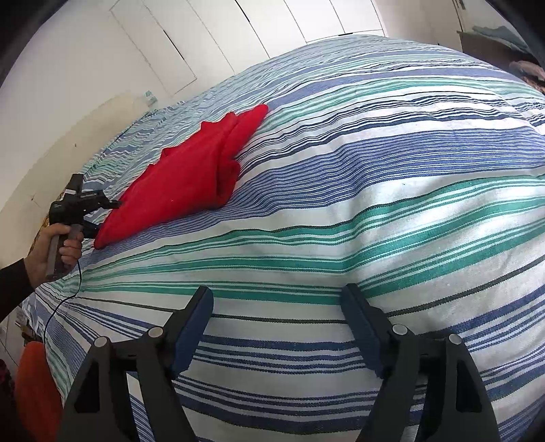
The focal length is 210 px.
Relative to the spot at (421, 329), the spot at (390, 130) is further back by 8 centimeters.
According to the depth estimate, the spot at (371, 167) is 13 centimeters from the camera.
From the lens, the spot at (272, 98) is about 32 centimeters away.
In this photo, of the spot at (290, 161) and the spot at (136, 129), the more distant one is the spot at (136, 129).
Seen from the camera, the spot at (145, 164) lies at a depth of 53 centimeters.
